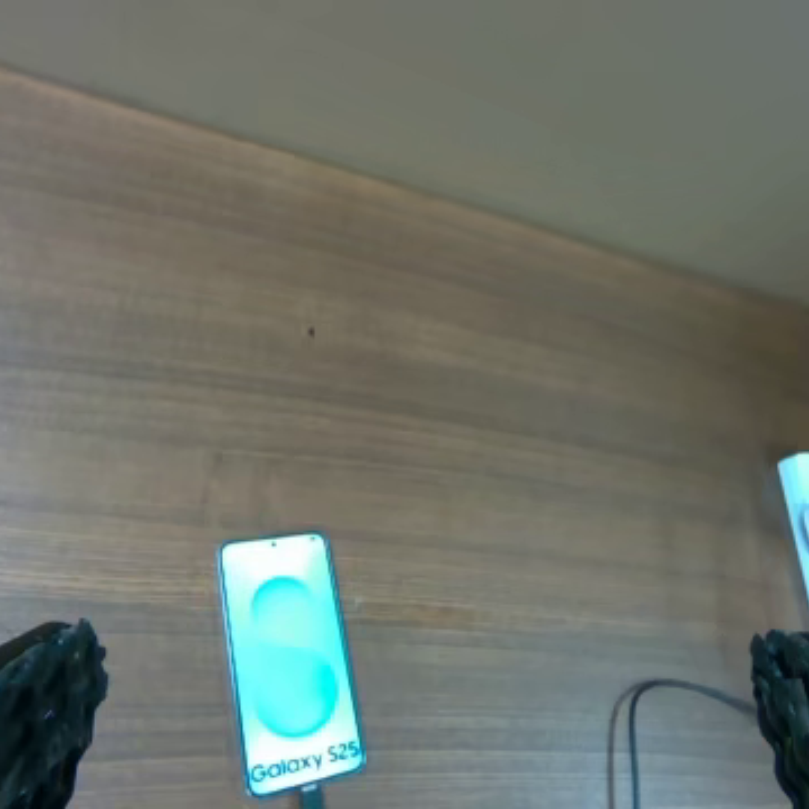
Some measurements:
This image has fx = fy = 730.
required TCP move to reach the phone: left by 8.5 centimeters, down by 27.4 centimeters and forward by 23.4 centimeters
